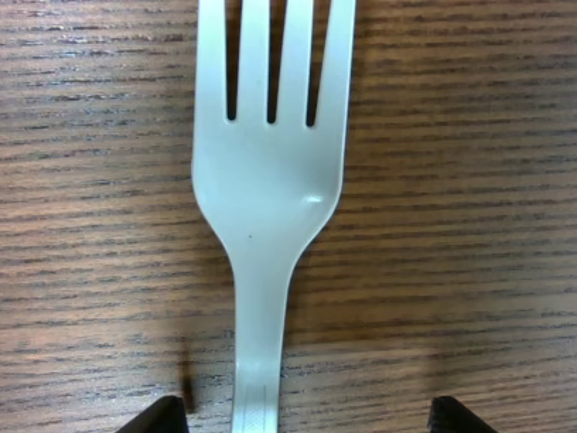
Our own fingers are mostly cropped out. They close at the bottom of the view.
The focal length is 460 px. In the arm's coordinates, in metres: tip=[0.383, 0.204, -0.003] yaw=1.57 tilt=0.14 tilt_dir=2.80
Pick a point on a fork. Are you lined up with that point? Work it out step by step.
Fork: at (265, 164)
Where the gripper would land: (306, 393)
Offset right in the picture ≈ -0.008 m
Offset up in the picture ≈ 0.051 m
Picture right, in the arm's axes = (cos(yaw), sin(yaw)) = (cos(1.57), sin(1.57)) = (0.001, 1.000)
Picture up, in the arm's axes = (-sin(yaw), cos(yaw)) = (-1.000, 0.001)
Move = offset right × picture right + offset up × picture up = -0.008 × (0.001, 1.000) + 0.051 × (-1.000, 0.001) = (-0.051, -0.008) m
Goal = tip + move = (0.383, 0.204) + (-0.051, -0.008) = (0.332, 0.196) m
Length of the move = √((-0.051)² + (-0.008)²) = 0.052 m
Lined up (within 0.02 m)? 0.052 ≥ 0.02, so no
